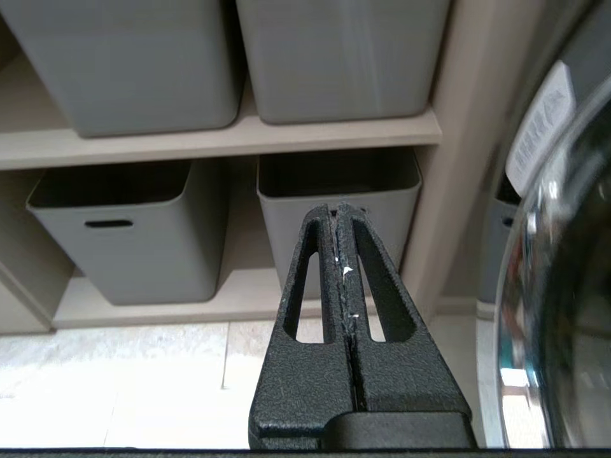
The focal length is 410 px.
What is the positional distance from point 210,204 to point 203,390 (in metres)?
0.348

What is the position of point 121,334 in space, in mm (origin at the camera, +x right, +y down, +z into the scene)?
(-380, 216, 836)

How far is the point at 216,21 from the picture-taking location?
45.1cm

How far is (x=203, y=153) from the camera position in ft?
1.773

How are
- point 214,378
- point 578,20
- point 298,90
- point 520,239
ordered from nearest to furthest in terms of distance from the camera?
point 578,20 < point 520,239 < point 298,90 < point 214,378

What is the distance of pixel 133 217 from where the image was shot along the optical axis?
0.635 m

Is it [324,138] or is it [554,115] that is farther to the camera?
[324,138]

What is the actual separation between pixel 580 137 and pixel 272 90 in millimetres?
353

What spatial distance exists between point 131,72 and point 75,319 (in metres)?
0.571

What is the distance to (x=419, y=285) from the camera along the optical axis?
706 mm

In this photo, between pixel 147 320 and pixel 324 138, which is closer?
pixel 324 138

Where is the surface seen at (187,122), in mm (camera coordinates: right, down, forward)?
(-157, -141, 541)

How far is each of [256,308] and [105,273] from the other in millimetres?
291

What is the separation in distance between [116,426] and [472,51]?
79.1 centimetres

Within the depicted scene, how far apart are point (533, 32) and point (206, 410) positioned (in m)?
0.727

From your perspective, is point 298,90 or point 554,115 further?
point 298,90

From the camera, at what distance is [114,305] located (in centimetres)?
83.3

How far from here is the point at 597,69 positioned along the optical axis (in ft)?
0.791

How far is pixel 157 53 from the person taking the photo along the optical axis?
1.525 ft

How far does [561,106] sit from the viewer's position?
270mm

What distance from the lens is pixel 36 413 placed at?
0.737m

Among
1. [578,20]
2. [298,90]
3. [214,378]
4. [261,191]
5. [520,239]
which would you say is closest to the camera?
[578,20]

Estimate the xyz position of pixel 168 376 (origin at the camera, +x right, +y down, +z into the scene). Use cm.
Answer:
(-26.2, 28.0, 77.4)
